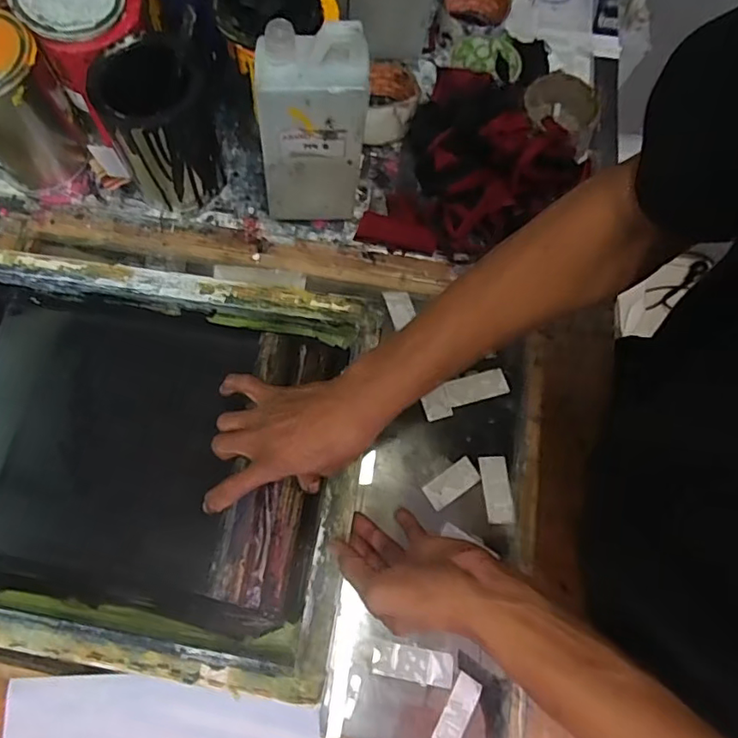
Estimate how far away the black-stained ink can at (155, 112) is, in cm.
57.3
